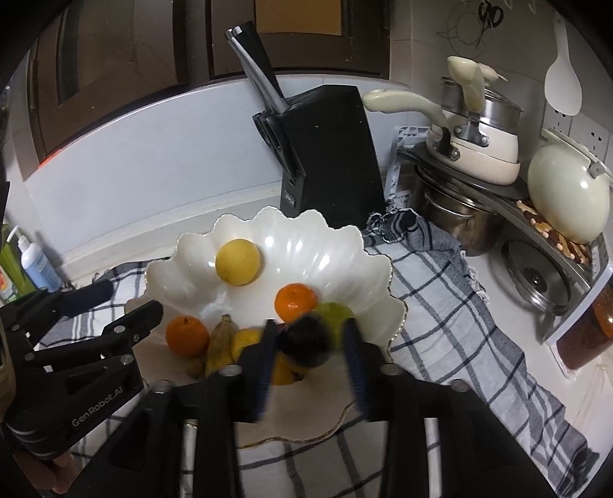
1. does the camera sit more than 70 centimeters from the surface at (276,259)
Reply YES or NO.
NO
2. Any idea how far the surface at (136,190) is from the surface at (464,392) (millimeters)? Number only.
456
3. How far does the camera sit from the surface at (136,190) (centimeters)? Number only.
30.7
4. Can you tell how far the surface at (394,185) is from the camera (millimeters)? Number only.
411
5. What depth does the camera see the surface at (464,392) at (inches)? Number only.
2.2
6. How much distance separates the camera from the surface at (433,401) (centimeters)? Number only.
6.1
